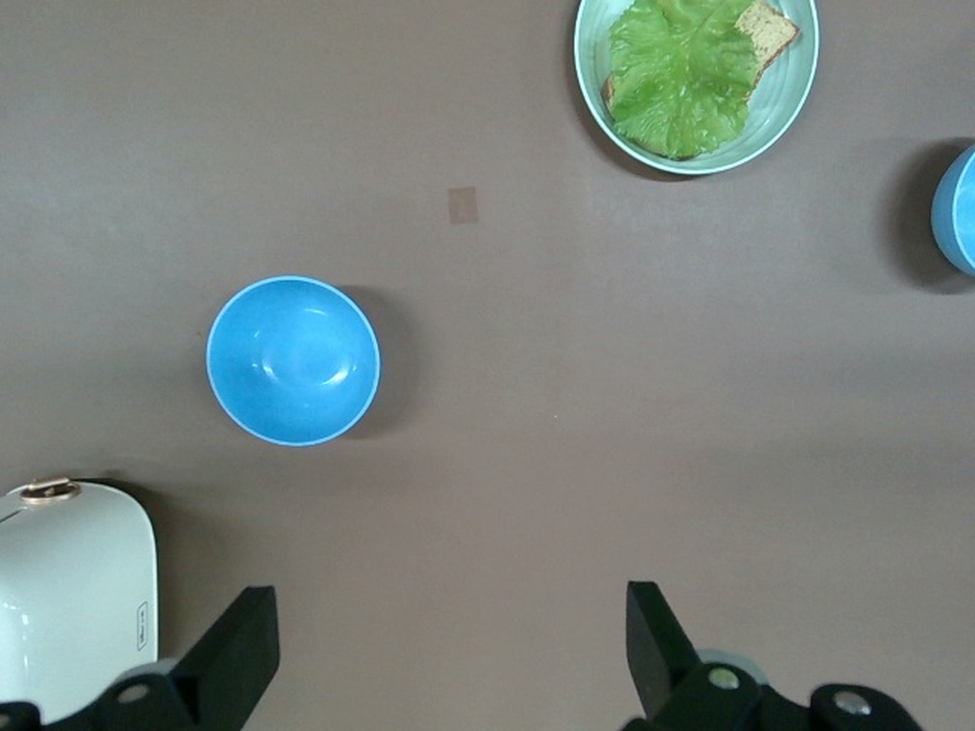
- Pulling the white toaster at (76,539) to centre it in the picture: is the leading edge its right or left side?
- right
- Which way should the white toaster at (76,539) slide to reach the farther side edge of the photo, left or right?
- right
